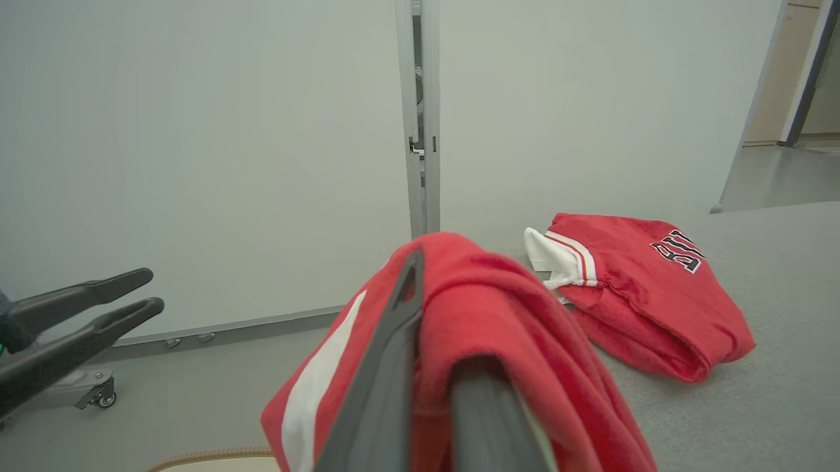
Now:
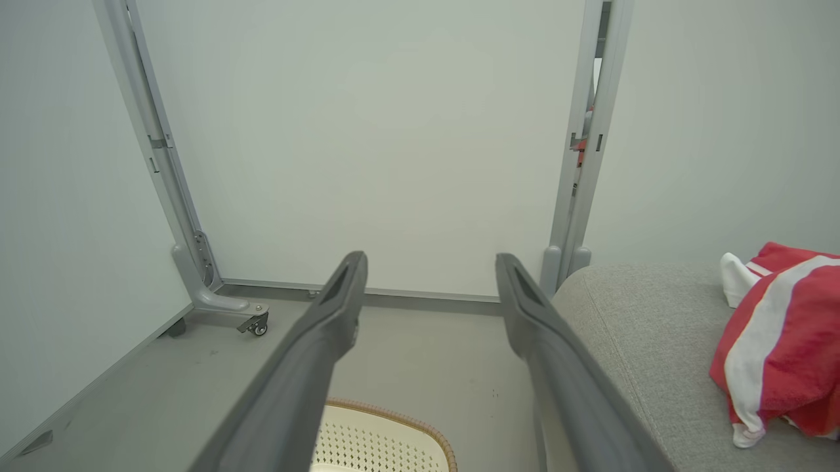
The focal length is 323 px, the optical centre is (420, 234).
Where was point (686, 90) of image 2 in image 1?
[496, 92]
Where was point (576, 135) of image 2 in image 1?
[413, 139]
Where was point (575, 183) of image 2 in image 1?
[422, 185]
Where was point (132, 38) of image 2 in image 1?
out of view
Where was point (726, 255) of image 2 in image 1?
[527, 229]
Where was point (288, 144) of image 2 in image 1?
[101, 177]
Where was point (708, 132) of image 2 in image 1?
[519, 126]
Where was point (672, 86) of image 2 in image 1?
[484, 88]
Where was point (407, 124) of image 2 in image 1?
[243, 141]
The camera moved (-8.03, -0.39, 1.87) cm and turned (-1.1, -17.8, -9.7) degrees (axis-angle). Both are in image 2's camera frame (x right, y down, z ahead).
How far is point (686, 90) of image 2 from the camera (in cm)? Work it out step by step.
In image 1: (496, 92)
Lens distortion: too large to triangulate
Depth by eye ≈ 59.7 cm
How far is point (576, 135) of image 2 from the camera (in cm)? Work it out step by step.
In image 1: (413, 139)
Lens distortion: small
With the camera's turn undone = (413, 139) rotated by (1.1, 17.8, 9.7) degrees = (534, 136)
Parallax in x = 534 - 576 = -42 px
Pixels from centre = 534 - 420 = 114 px
Depth = (focal length * move right - pixels from centre * move ahead) / parallax = (323 * (-8.03) - 114 * 1.87) / (-42) = (-2593.69 - 213.18) / (-42) = -2806.87 / (-42) = 66.8 cm
